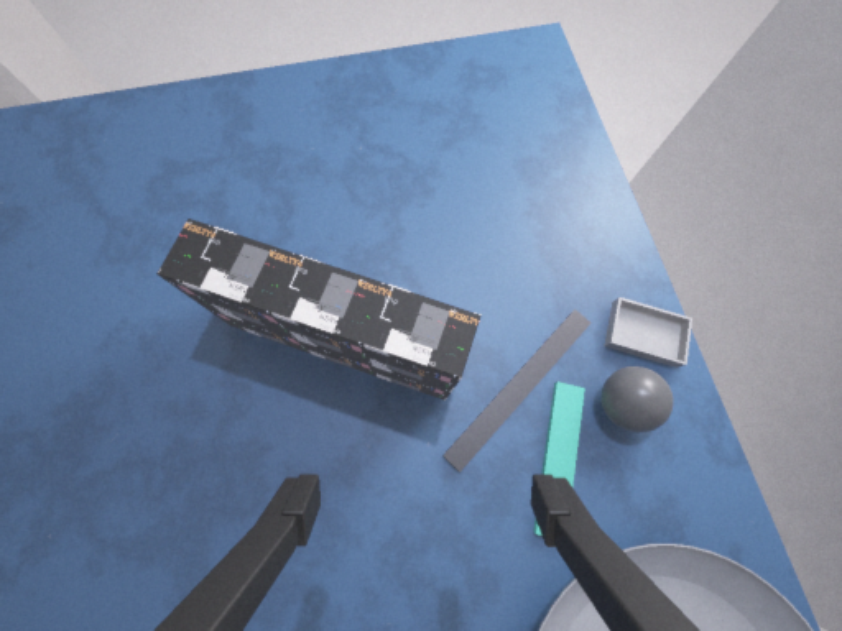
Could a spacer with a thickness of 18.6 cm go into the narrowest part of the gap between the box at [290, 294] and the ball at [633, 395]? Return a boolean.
False

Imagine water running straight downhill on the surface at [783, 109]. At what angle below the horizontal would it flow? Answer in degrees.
Roughly 90°

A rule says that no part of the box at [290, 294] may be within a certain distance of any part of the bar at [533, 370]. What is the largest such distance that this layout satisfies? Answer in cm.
Roughly 3.1 cm

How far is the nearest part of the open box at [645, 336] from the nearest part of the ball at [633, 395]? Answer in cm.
Roughly 2.3 cm

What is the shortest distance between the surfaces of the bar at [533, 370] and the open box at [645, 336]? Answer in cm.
Roughly 1.8 cm

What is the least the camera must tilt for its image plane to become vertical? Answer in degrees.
Roughly 73°

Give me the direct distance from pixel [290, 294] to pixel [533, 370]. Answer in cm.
Roughly 23.4 cm

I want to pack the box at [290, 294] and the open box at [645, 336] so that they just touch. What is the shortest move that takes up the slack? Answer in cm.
Roughly 14.1 cm

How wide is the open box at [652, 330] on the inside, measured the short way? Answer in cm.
Roughly 4.3 cm

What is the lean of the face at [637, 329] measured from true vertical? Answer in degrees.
Roughly 90°

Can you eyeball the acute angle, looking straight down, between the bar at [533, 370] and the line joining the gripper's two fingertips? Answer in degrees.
Roughly 46°

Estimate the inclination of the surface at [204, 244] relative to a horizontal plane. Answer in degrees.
Roughly 0°

